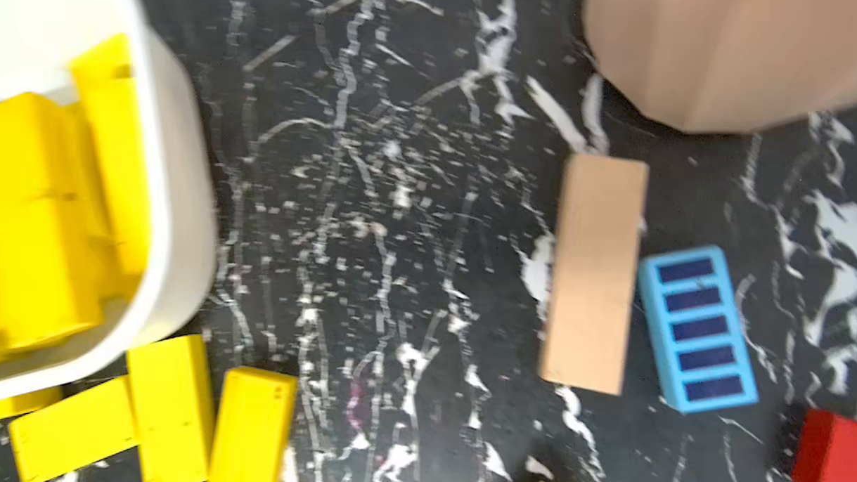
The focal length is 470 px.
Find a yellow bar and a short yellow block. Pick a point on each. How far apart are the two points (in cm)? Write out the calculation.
Yellow bar: at (76, 431), depth ≈ 21.7 cm
Short yellow block: at (259, 393), depth ≈ 20.8 cm
Offset across the image ≈ 8.8 cm
Depth offset = 21.7 − 20.8 = 0.9 cm
Straight-line distance = √(offset across the image² + depth offset²) = √(8.8² + 0.9²) = 8.8 cm
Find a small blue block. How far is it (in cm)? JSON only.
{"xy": [686, 291], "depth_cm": 18.9}
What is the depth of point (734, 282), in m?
0.200
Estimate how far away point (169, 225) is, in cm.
16.9
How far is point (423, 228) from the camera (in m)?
0.220
